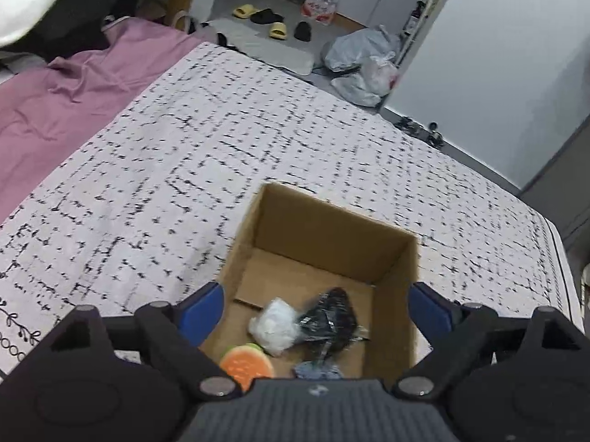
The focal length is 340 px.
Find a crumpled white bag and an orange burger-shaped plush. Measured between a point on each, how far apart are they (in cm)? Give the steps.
Crumpled white bag: at (274, 323), depth ≈ 27.3 cm
Orange burger-shaped plush: at (247, 364), depth ≈ 23.9 cm
Gap across the image ≈ 3.0 cm
Depth gap = 27.3 - 23.9 = 3.4 cm
Total distance = √(gap across the image² + depth gap²) = √(3.0² + 3.4²) = 4.5 cm
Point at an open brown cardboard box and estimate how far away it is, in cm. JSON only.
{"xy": [322, 230], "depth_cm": 32.1}
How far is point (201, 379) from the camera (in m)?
0.06
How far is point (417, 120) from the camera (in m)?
1.58
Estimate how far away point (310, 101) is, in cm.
61.2
